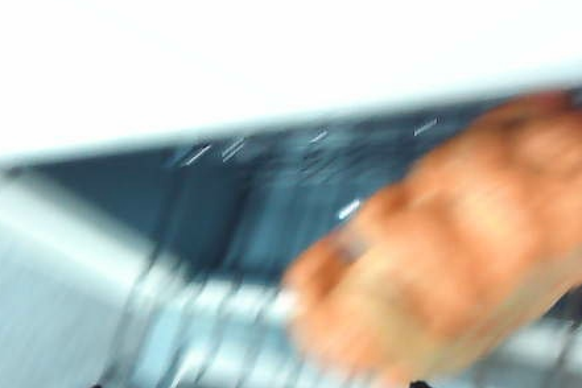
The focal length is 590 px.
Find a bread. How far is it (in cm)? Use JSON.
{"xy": [469, 256], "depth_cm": 15.4}
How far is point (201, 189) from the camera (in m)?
0.35
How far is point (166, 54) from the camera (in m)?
0.12
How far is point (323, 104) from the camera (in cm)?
9.2
